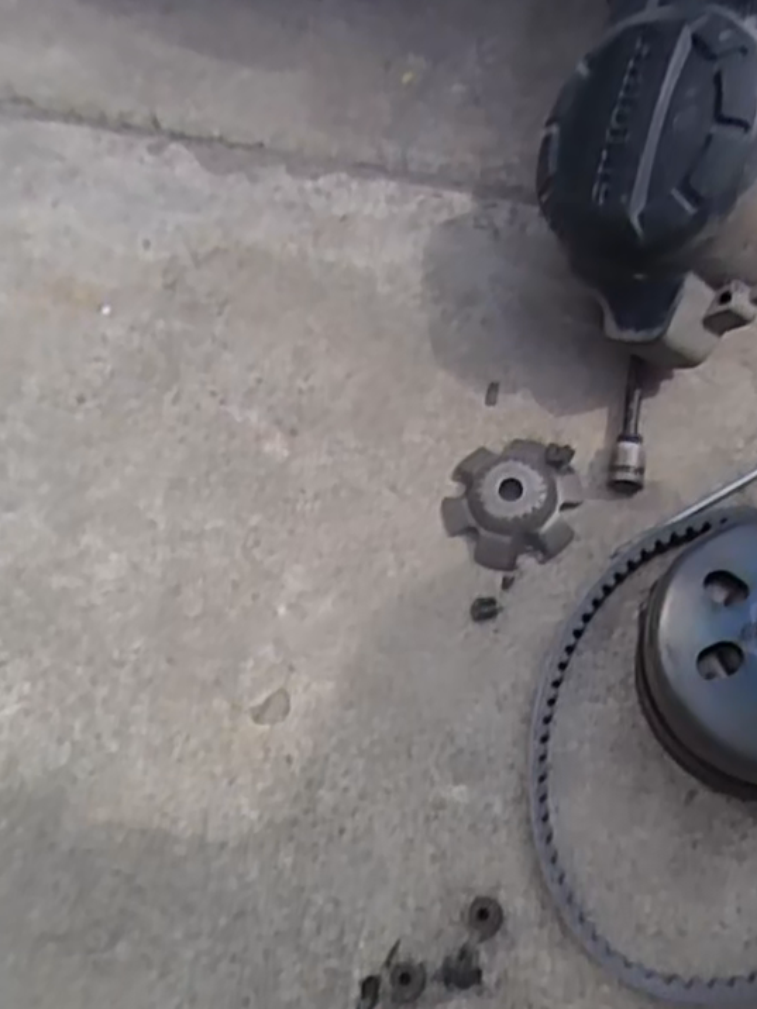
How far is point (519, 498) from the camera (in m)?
0.586
